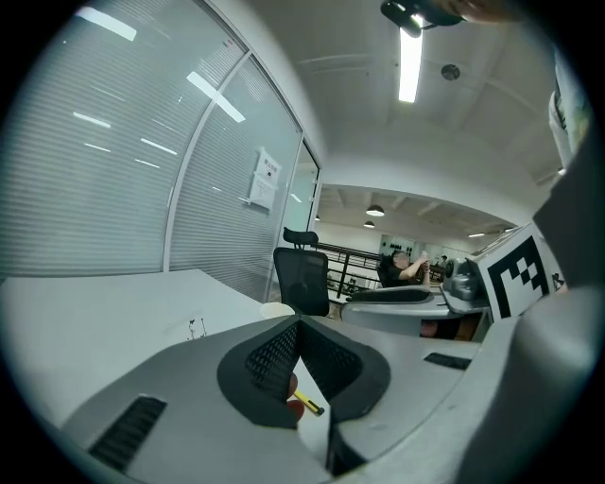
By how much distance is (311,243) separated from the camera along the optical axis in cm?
136.2

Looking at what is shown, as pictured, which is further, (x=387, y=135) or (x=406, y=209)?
(x=406, y=209)

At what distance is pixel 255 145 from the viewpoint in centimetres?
101.6

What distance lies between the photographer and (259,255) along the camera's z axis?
4.598ft

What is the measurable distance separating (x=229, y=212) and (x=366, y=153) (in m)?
2.82

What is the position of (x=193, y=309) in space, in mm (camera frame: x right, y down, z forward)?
(-384, 235, 396)

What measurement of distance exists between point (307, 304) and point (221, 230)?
2.827 feet

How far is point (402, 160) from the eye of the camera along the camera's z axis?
7.259ft

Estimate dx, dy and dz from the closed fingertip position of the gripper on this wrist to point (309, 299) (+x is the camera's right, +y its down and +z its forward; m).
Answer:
(0.039, 0.408, 0.996)

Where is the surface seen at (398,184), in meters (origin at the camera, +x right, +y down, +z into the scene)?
(1.722, -1.048, 2.218)

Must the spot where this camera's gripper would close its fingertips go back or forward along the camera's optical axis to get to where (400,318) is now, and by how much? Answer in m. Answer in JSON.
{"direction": "back", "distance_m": 0.020}

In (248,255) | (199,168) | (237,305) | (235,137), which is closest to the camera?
(237,305)

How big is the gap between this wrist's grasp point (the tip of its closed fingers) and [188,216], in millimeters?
909

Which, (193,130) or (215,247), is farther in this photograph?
(215,247)

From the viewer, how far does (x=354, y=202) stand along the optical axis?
420.2 centimetres

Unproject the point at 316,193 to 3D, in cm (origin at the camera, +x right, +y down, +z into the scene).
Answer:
(23.7, -93.7, 263.4)

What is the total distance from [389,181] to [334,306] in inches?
101.77

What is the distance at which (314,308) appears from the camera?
1.10 m

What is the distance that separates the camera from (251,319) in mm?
449

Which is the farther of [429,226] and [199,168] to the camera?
[429,226]

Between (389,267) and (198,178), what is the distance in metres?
1.99

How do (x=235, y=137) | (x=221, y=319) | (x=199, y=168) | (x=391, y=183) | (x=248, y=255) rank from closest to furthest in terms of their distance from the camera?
(x=221, y=319)
(x=199, y=168)
(x=235, y=137)
(x=248, y=255)
(x=391, y=183)

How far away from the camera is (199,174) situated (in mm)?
687

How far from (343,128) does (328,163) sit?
1019 millimetres

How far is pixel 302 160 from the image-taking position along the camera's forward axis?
190.5cm

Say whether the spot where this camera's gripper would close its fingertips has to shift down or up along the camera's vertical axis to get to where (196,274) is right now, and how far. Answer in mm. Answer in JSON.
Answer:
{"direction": "down", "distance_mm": 129}

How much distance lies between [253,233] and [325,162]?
2234mm
